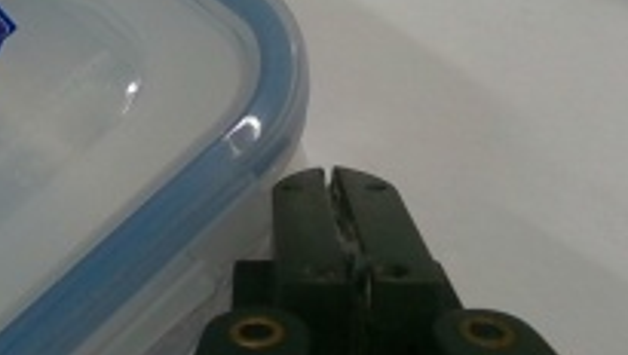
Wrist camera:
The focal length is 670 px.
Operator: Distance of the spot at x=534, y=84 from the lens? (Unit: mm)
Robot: 141
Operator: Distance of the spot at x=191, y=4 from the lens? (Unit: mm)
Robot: 99
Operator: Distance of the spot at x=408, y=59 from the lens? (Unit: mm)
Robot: 149
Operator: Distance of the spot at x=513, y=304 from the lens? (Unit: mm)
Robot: 122
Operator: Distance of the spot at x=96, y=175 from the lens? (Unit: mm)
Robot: 88
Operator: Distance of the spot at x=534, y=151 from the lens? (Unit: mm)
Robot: 134
